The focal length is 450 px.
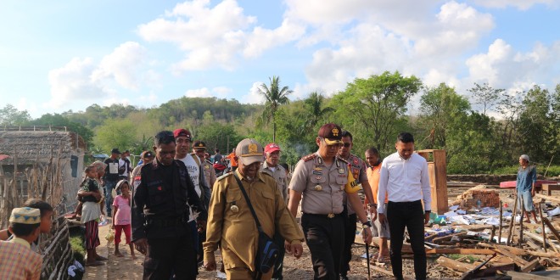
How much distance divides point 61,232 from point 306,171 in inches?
161

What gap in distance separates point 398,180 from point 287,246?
2125 mm

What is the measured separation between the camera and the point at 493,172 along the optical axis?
3222 cm

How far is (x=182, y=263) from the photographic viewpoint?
13.9ft

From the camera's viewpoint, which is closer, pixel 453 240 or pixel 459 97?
pixel 453 240

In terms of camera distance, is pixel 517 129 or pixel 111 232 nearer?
pixel 111 232

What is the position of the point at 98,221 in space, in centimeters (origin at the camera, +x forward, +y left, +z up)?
(740, 298, -133)

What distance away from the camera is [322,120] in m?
42.5

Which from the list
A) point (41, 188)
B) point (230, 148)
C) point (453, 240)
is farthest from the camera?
point (230, 148)

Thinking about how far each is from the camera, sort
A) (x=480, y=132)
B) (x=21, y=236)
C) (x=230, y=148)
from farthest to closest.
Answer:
(x=230, y=148), (x=480, y=132), (x=21, y=236)

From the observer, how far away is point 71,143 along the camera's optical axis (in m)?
16.4

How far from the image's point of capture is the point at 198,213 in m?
4.52

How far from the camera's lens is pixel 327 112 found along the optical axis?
43.8m

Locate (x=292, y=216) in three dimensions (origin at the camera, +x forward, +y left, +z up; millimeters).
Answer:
(3873, -106, -661)

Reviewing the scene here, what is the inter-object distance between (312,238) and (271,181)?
33.7 inches

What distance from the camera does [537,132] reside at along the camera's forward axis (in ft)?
116

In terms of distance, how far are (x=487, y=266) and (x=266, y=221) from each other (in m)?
3.89

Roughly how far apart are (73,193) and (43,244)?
1060 cm

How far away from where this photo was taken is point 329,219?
14.6 ft

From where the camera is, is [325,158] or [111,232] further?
[111,232]

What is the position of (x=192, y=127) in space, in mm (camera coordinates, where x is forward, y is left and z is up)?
(55031, 10735, 1504)

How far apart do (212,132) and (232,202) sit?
1845 inches

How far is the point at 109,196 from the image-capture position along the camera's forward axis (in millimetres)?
12508
